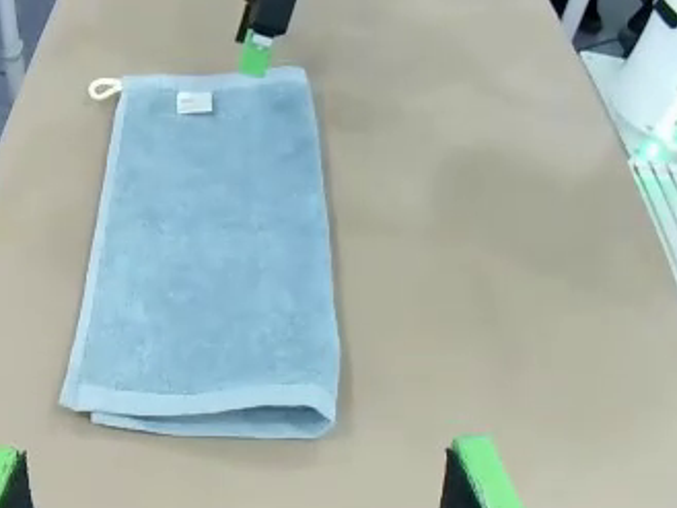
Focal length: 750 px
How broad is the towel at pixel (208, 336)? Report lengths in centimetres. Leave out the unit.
17.7
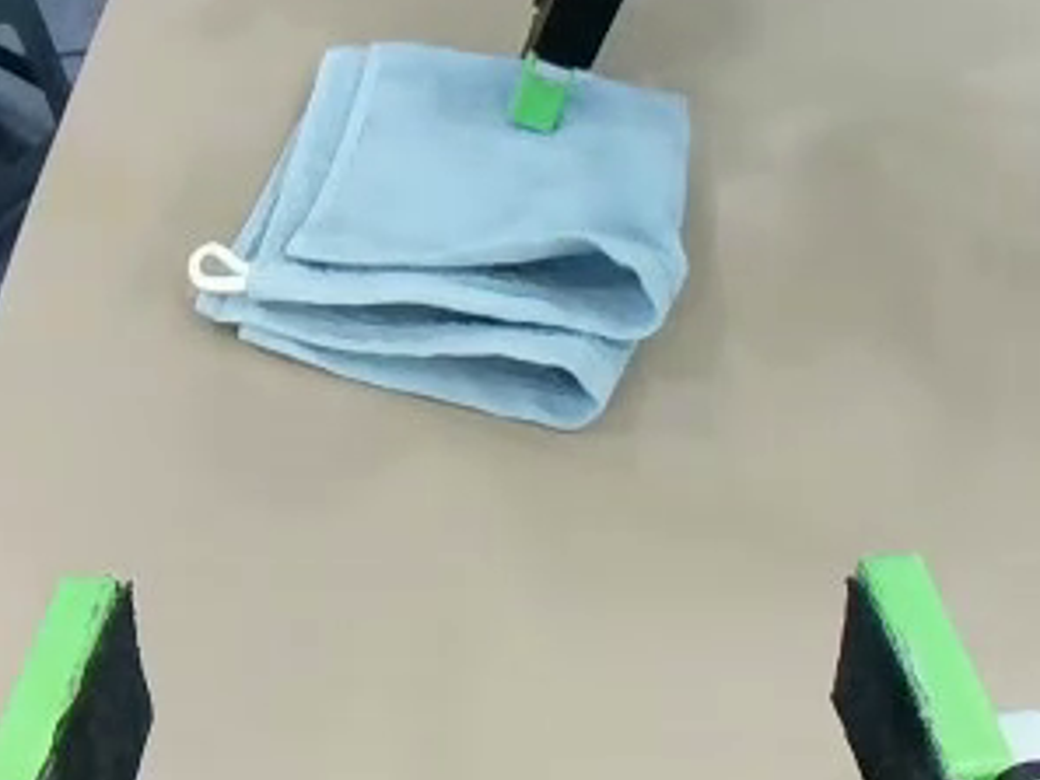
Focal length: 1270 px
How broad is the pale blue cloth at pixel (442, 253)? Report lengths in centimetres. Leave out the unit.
19.1
